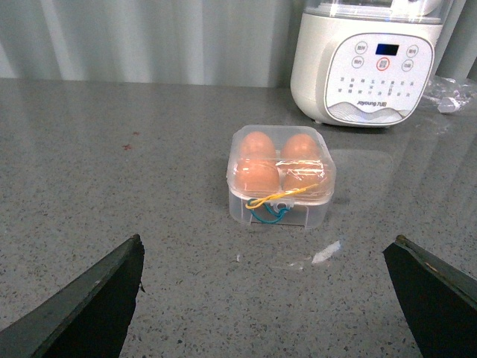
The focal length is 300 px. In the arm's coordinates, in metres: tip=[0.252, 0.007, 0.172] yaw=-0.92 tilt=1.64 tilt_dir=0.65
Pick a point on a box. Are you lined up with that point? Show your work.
Box: pixel (281, 177)
Spot straight below the gripper: below the picture
Error right in the picture: about 0.032 m
Error up in the picture: about 0.157 m
Picture right, in the arm's axes = (cos(yaw), sin(yaw)) = (cos(-0.92), sin(-0.92)) = (0.606, -0.796)
Picture up, in the arm's axes = (-sin(yaw), cos(yaw)) = (0.796, 0.606)
Move = error right * picture right + error up * picture up = 0.032 * (0.606, -0.796) + 0.157 * (0.796, 0.606) = (0.144, 0.070) m
New position = tip + move = (0.252, 0.007) + (0.144, 0.070) = (0.396, 0.077) m
Distance to move = sqrt(0.144^2 + 0.070^2) = 0.160 m
Lined up (within 0.02 m)? 0.160 >= 0.02, so no
